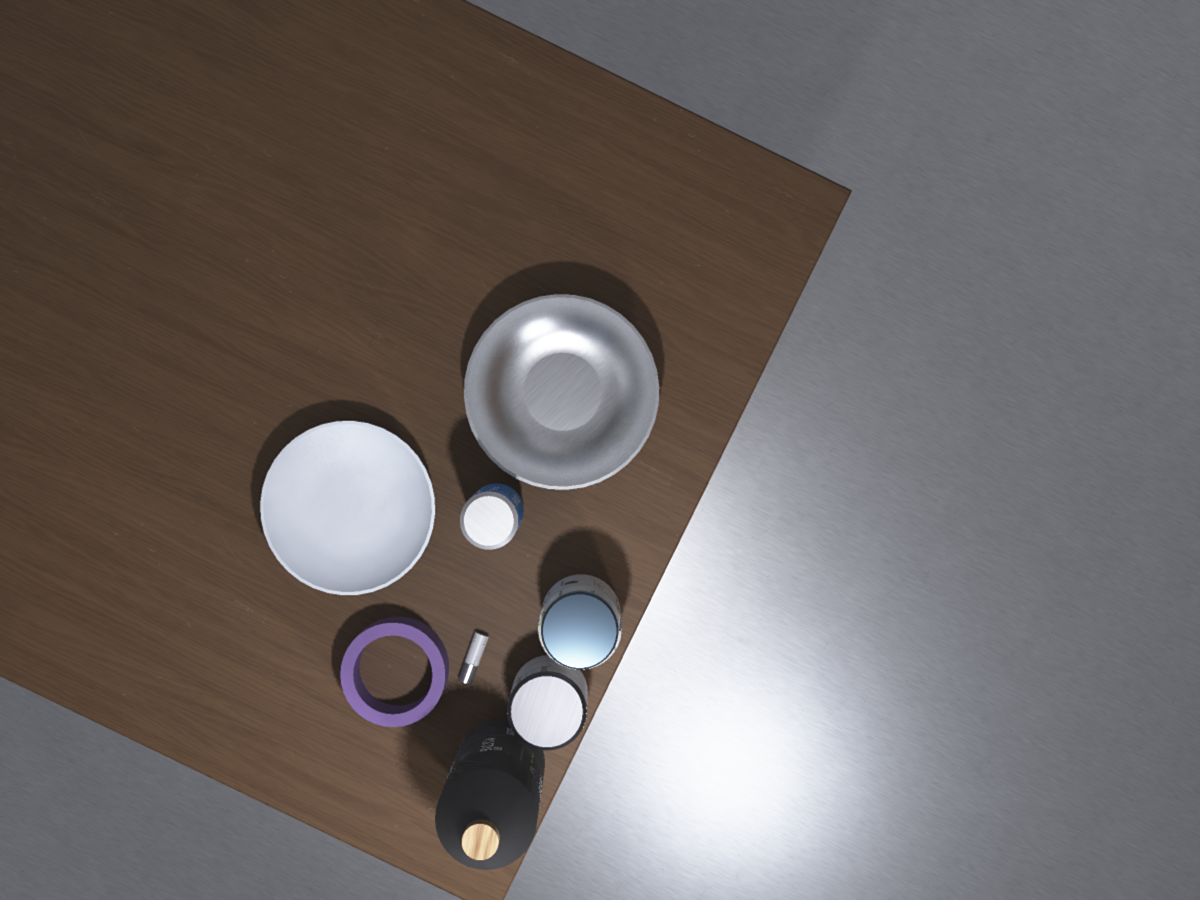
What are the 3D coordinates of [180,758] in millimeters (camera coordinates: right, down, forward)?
(-413, 304, 1848)

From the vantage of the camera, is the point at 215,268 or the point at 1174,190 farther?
the point at 1174,190

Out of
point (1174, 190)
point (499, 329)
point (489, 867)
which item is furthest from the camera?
point (1174, 190)

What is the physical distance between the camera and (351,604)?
1.841 metres

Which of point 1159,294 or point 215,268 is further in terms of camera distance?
point 1159,294

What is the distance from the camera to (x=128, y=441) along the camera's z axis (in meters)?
1.835

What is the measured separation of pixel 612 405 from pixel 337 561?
30.8 cm

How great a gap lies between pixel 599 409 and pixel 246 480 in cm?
35.2

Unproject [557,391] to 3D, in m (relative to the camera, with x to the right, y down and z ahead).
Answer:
(-0.041, -0.057, 1.829)

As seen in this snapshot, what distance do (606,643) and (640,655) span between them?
0.989 meters

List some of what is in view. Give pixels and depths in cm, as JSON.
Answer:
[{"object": "battery", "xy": [473, 658], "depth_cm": 182.9}, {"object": "bowl", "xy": [347, 508], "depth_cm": 183.3}]

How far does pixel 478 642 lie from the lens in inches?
71.99

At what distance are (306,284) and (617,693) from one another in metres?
1.052

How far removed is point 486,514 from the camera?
1703 millimetres

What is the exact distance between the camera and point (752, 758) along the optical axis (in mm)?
2698

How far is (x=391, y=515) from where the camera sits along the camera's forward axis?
1.834 meters

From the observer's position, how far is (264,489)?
1801mm

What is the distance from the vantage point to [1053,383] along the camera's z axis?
8.780 ft
